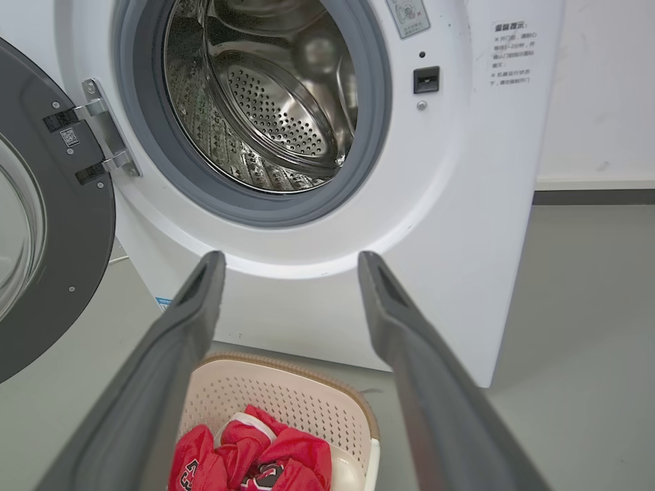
How far into the scene is the steel drum at (267, 102), counting from the camera?
Answer:
About 29.7 inches.
Please report the distance between the lens and the point at (644, 69).
Answer:
Approximately 28.8 inches.
Can you see whether the point at (516, 65) or the silver metal hinge at (106, 129) is farther from the camera?
Answer:
The silver metal hinge at (106, 129), it's more distant.
From where this photo was taken, how far away is the little code sticker at (69, 137)?
Answer:
Estimated at 15.2 inches.
How far away from the viewer does the point at (479, 194) sit?
Answer:
About 14.1 inches.
